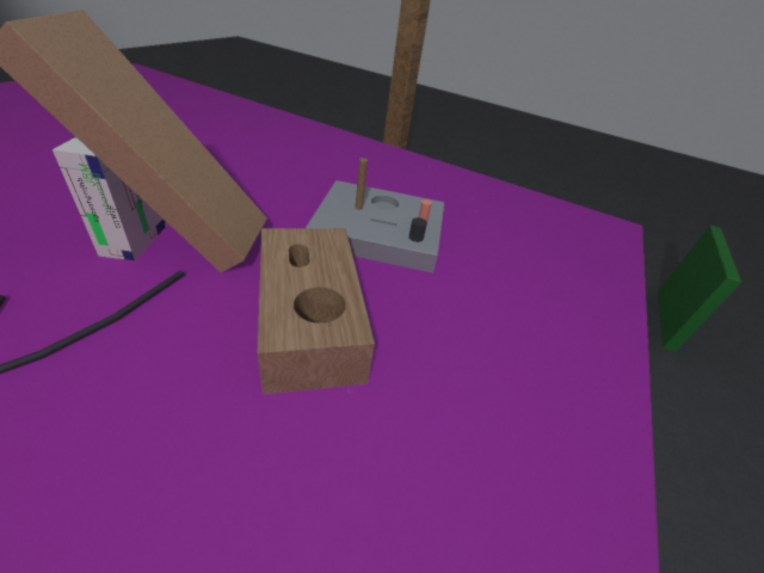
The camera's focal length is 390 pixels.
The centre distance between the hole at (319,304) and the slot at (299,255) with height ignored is 60 millimeters.
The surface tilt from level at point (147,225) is 90°.
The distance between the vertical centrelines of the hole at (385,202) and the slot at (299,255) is 166 millimeters.
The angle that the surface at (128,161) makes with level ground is 90°.
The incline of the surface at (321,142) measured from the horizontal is 0°.
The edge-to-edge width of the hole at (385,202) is 33 millimeters.
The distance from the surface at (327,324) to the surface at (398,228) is 179 millimeters.
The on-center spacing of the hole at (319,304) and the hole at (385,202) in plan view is 209 millimeters.
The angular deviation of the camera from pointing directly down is 50°.
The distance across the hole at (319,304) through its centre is 37 millimeters.
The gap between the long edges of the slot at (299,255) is 16 millimeters.
